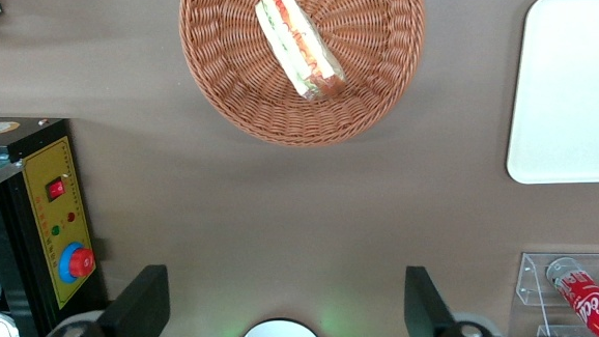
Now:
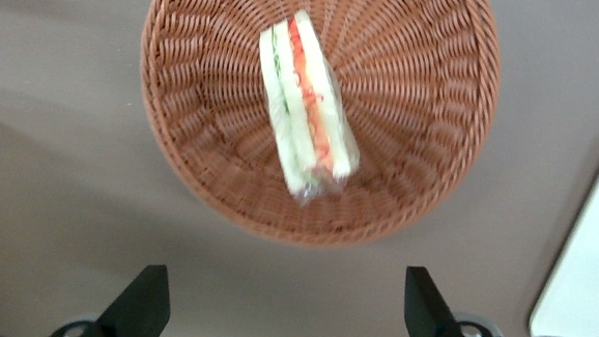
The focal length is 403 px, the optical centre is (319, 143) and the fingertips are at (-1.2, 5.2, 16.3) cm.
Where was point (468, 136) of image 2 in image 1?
[412, 36]
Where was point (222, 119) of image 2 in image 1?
[245, 75]
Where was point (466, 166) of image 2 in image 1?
[417, 56]
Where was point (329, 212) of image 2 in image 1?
[335, 117]
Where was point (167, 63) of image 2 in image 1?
[199, 44]
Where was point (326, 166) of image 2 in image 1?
[317, 73]
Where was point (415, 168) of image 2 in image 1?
[385, 70]
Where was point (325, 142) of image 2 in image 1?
[314, 59]
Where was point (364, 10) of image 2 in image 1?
out of view
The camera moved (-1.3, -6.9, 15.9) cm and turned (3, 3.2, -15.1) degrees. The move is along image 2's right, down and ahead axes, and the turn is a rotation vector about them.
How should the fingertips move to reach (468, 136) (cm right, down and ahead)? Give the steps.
Same point in image 1: (412, 36)
Lens distortion: small
Without the rotation = (412, 36) rotated by (-3, -3.2, 15.1) degrees = (409, 83)
Disparity in x = 409 − 468 = -59 px
Pixels from centre = 409 − 319 = 90 px
Depth = (focal length × move right − pixels from centre × move ahead) / disparity = (403 × (-1.3) − 90 × 15.9) / (-59) = (-523.9 − 1431) / (-59) = -1954.9 / (-59) = 33.1 cm
Right of the camera = (x − centre x) × depth / focal length = (468 − 319) × 33.1 / 403 = 12.2 cm
Down from the camera = (y − centre y) × depth / focal length = (136 − 143) × 33.1 / 403 = -0.6 cm
Offset = (right, down, depth) − fingertips = (12.2, -0.6, 33.1) − (-1.2, 5.2, 16.3) = (13.4, -5.8, 16.8) cm
Between the fingers? no
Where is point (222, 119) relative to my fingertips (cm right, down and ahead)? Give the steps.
Same point in image 1: (245, 75)
Lens distortion: small
Without the rotation = (245, 75) rotated by (-3, -3.2, 15.1) degrees = (240, 76)
Disparity in y = 76 − 119 = -43 px
Pixels from centre = 76 − 143 = -67 px
Depth = (focal length × move down − pixels from centre × move ahead) / disparity = (403 × (-6.9) − (-67) × 15.9) / (-43) = (-2780.7 − (-1065.3)) / (-43) = -1715.4 / (-43) = 39.9 cm
Right of the camera = (x − centre x) × depth / focal length = (222 − 319) × 39.9 / 403 = -9.6 cm
Down from the camera = (y − centre y) × depth / focal length = (119 − 143) × 39.9 / 403 = -2.4 cm
Offset = (right, down, depth) − fingertips = (-9.6, -2.4, 39.9) − (-1.2, 5.2, 16.3) = (-8.4, -7.6, 23.6) cm
Between the fingers? no
